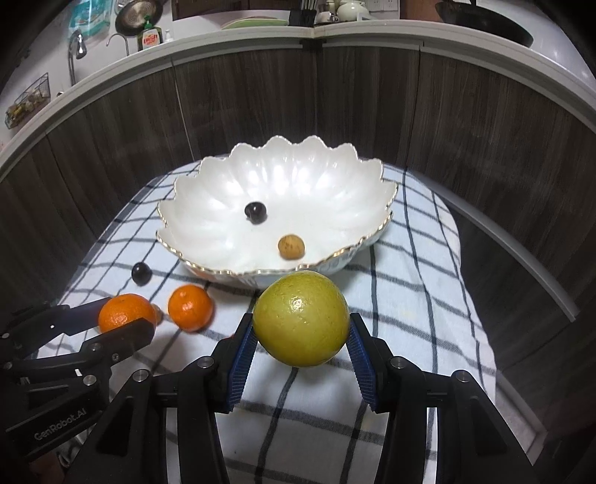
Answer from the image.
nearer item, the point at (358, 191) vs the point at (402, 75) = point at (358, 191)
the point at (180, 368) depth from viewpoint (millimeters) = 169
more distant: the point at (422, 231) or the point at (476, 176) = point at (476, 176)
